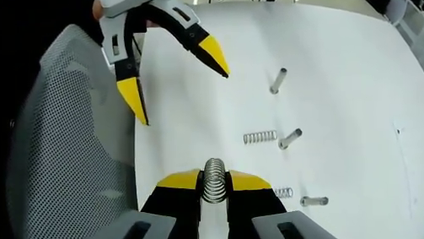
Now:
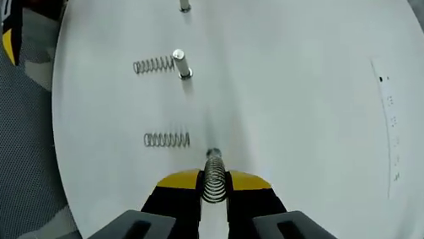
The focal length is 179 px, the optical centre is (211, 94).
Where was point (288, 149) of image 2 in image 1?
[347, 191]
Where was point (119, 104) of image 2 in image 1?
hidden
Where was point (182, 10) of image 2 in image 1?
[271, 91]
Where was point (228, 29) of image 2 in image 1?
[306, 109]
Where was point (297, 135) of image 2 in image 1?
[352, 181]
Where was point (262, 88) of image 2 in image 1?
[331, 151]
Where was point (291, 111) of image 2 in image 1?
[348, 165]
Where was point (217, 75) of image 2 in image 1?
[304, 145]
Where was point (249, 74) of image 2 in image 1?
[323, 143]
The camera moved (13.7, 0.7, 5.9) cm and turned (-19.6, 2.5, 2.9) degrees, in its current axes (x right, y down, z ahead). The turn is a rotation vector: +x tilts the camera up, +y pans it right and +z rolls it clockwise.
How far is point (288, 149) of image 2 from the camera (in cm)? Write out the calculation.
Same point in image 1: (347, 191)
Lens distortion: too large to triangulate
Depth by eye ~ 20.1 cm
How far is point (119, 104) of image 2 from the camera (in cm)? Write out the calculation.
Same point in image 1: hidden, so can't triangulate
Depth by eye ~ 21.0 cm
